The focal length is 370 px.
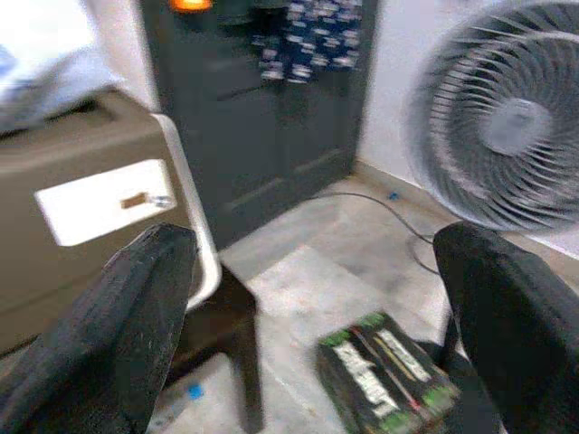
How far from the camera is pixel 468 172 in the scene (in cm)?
46.5

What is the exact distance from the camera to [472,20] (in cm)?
40.0

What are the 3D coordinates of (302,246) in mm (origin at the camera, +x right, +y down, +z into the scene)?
(45, 108, 1194)

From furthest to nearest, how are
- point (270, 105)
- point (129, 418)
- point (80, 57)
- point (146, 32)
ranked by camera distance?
1. point (270, 105)
2. point (146, 32)
3. point (80, 57)
4. point (129, 418)

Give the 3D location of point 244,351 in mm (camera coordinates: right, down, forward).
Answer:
(-69, 216, 570)

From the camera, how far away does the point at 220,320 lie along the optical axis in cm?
49.3

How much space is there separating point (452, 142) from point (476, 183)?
0.060 metres

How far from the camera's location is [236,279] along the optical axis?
0.550 m

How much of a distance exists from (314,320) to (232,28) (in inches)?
30.18

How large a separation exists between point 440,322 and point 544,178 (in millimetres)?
656

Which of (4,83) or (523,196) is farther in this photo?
(523,196)

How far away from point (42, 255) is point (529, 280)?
33.0 cm

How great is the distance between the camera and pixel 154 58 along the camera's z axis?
77.1cm

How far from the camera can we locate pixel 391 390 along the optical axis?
0.688m

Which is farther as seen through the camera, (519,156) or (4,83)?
(519,156)

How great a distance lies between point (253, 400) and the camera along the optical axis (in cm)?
68.3

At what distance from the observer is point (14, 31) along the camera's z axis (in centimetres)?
31.8
